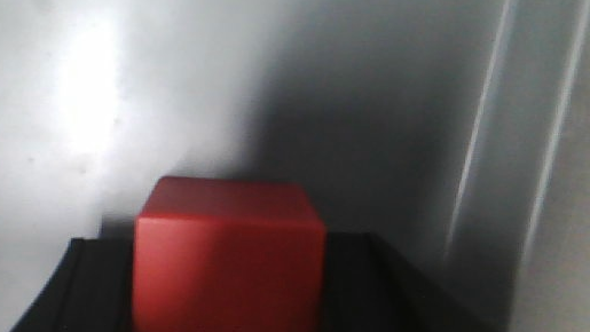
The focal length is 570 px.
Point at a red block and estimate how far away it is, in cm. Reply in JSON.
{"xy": [229, 251], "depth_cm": 10.3}
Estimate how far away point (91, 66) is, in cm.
14.1
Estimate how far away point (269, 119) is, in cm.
13.9
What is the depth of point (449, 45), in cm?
13.9
